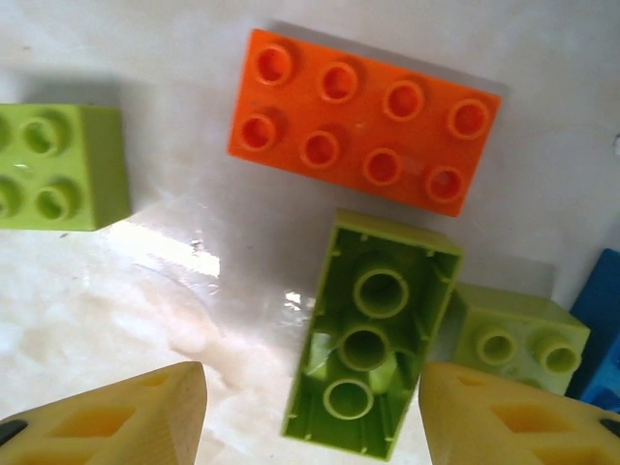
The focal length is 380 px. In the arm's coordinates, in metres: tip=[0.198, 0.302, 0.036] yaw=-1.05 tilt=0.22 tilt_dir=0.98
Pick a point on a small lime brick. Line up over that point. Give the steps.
Small lime brick: pixel (518, 339)
Where the gripper would land: (318, 341)
Gap right in the picture ~ 0.052 m
Gap up in the picture ~ 0.008 m
Picture right, in the arm's axes = (cos(yaw), sin(yaw)) = (cos(-1.05), sin(-1.05)) = (0.498, -0.867)
Picture up, in the arm's axes = (-sin(yaw), cos(yaw)) = (0.867, 0.498)
Move = gap right * picture right + gap up * picture up = 0.052 * (0.498, -0.867) + 0.008 * (0.867, 0.498) = (0.033, -0.041) m
New position = tip + move = (0.198, 0.302) + (0.033, -0.041) = (0.231, 0.261) m
Length of the move = sqrt(0.033**2 + (-0.041)**2) = 0.053 m
Lined up before moving (within 0.02 m)? 0.053 >= 0.02, so no
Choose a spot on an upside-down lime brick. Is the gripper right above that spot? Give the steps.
Upside-down lime brick: pixel (373, 334)
Where the gripper would land: (318, 341)
Gap right in the picture ~ 0.015 m
Gap up in the picture ~ 0.005 m
Picture right, in the arm's axes = (cos(yaw), sin(yaw)) = (cos(-1.05), sin(-1.05)) = (0.498, -0.867)
Picture up, in the arm's axes = (-sin(yaw), cos(yaw)) = (0.867, 0.498)
Move = gap right * picture right + gap up * picture up = 0.015 * (0.498, -0.867) + 0.005 * (0.867, 0.498) = (0.012, -0.011) m
New position = tip + move = (0.198, 0.302) + (0.012, -0.011) = (0.210, 0.291) m
Length of the move = sqrt(0.012**2 + (-0.011)**2) = 0.016 m
Lined up (within 0.02 m)? 0.016 < 0.02, so yes
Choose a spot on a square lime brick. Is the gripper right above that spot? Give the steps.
Square lime brick: pixel (58, 165)
Where the gripper would land: (318, 341)
Gap right in the picture ~ -0.064 m
Gap up in the picture ~ 0.051 m
Picture right, in the arm's axes = (cos(yaw), sin(yaw)) = (cos(-1.05), sin(-1.05)) = (0.498, -0.867)
Picture up, in the arm's axes = (-sin(yaw), cos(yaw)) = (0.867, 0.498)
Move = gap right * picture right + gap up * picture up = -0.064 * (0.498, -0.867) + 0.051 * (0.867, 0.498) = (0.012, 0.081) m
New position = tip + move = (0.198, 0.302) + (0.012, 0.081) = (0.210, 0.383) m
Length of the move = sqrt(0.012**2 + 0.081**2) = 0.082 m
Lined up (within 0.02 m)? 0.082 >= 0.02, so no
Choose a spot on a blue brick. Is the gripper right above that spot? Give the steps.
Blue brick: pixel (601, 330)
Where the gripper would land: (318, 341)
Gap right in the picture ~ 0.077 m
Gap up in the picture ~ 0.007 m
Picture right, in the arm's axes = (cos(yaw), sin(yaw)) = (cos(-1.05), sin(-1.05)) = (0.498, -0.867)
Picture up, in the arm's axes = (-sin(yaw), cos(yaw)) = (0.867, 0.498)
Move = gap right * picture right + gap up * picture up = 0.077 * (0.498, -0.867) + 0.007 * (0.867, 0.498) = (0.044, -0.063) m
New position = tip + move = (0.198, 0.302) + (0.044, -0.063) = (0.242, 0.239) m
Length of the move = sqrt(0.044**2 + (-0.063)**2) = 0.077 m
Lined up (within 0.02 m)? 0.077 >= 0.02, so no
